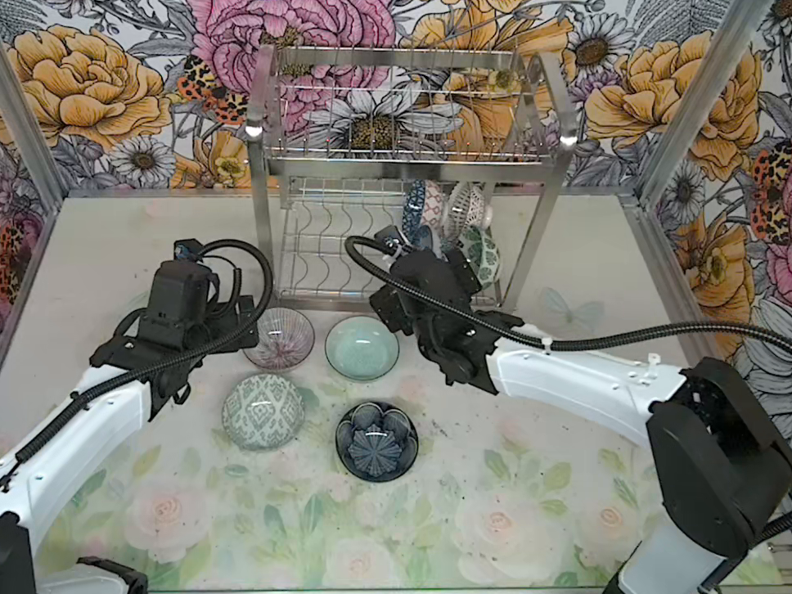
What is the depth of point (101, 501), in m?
0.855
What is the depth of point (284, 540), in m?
0.823
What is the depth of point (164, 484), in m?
0.871
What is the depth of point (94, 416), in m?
0.532
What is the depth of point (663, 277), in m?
1.137
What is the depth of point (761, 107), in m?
0.971
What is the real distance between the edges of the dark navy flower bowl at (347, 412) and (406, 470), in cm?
11.2
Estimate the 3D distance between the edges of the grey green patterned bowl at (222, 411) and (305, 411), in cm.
12.0
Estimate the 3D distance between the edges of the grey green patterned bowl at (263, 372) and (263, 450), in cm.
11.0
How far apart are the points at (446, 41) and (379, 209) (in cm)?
31.4
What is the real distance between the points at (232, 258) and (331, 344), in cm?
29.4
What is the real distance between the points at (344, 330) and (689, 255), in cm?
68.1
